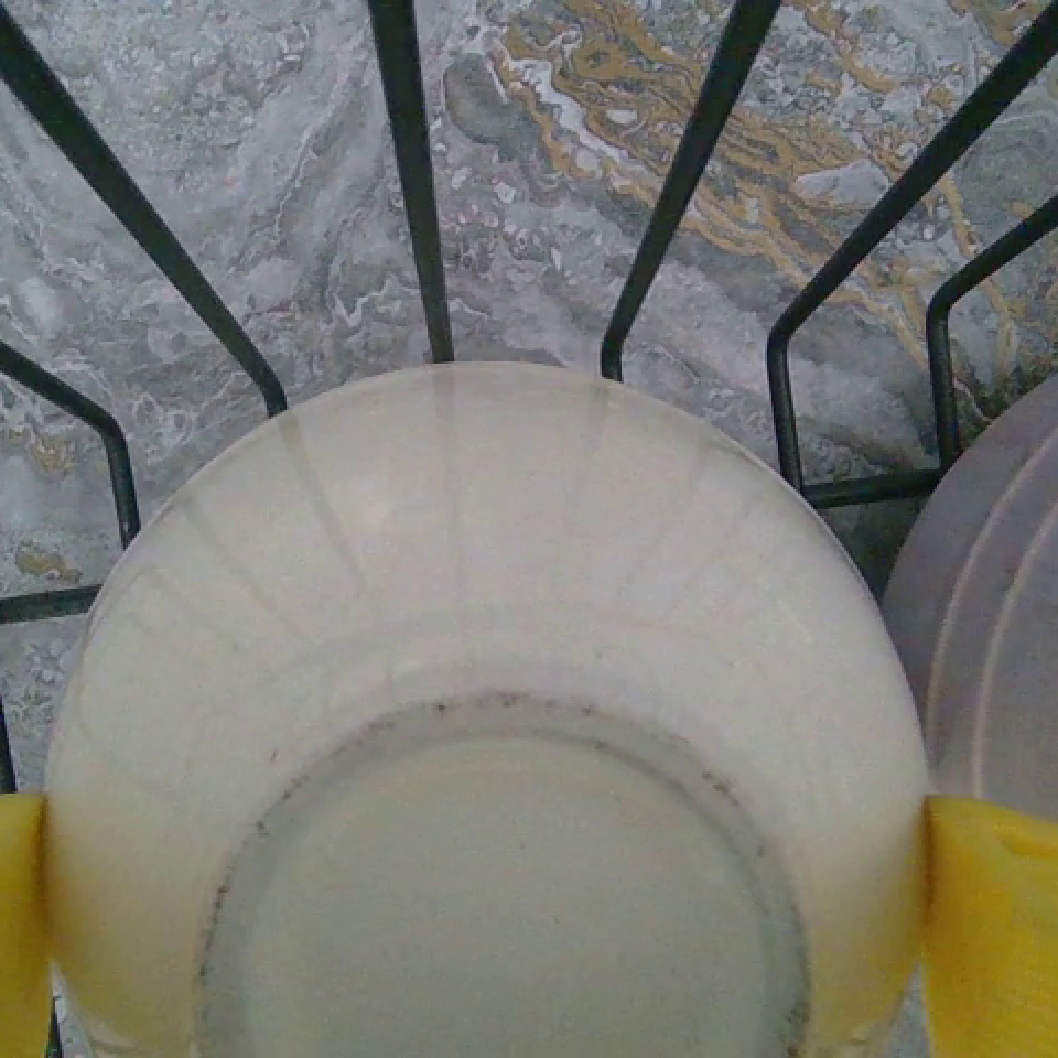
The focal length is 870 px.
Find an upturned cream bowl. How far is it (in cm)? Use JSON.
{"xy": [486, 664], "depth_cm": 6.5}
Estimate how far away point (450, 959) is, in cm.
6.8
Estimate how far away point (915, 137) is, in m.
0.15
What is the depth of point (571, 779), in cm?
6.5
